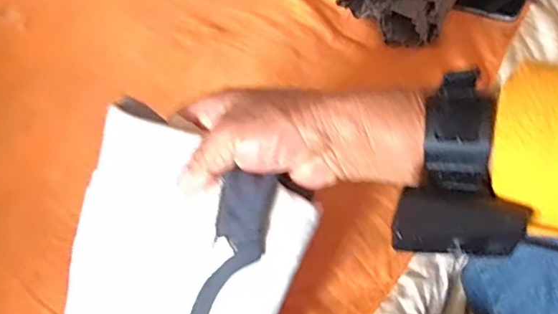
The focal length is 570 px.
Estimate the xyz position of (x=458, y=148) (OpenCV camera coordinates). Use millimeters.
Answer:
(96, -5, 294)

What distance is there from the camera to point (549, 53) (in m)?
0.547

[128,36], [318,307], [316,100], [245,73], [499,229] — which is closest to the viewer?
[499,229]

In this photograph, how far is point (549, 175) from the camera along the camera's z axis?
28.1 centimetres

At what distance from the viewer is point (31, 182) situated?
58.4 centimetres

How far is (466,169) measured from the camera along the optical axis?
0.300 m

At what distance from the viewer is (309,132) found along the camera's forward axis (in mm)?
320

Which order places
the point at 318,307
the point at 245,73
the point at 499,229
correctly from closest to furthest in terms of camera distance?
the point at 499,229 < the point at 318,307 < the point at 245,73

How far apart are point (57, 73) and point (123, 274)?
0.330m

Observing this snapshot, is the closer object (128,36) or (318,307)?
(318,307)

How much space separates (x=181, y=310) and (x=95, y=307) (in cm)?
7.7

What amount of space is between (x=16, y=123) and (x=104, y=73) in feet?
0.324

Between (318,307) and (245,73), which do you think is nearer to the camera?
(318,307)

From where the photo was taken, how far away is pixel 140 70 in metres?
0.633

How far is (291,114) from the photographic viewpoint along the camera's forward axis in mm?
318

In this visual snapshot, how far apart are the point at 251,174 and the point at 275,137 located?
0.033 m

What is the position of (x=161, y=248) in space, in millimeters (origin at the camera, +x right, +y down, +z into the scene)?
(-72, 59, 376)

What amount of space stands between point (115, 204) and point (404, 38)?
0.320 meters

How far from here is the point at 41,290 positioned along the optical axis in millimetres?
520

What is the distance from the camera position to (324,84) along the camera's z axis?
576 millimetres

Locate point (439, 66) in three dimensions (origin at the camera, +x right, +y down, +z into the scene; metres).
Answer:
(0.162, -0.091, 0.560)

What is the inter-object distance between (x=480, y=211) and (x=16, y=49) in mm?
571

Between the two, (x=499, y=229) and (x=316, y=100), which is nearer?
(x=499, y=229)
